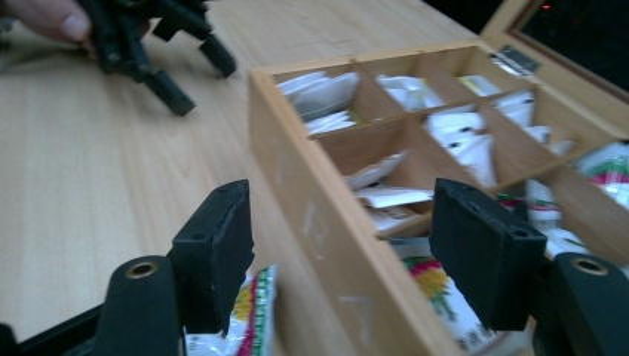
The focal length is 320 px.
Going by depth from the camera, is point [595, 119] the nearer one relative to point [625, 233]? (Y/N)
N

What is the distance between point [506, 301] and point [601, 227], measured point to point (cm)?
about 16.7 centimeters

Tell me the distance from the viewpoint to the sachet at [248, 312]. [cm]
about 17.9 centimeters

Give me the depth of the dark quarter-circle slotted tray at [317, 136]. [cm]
I don't see a dark quarter-circle slotted tray.

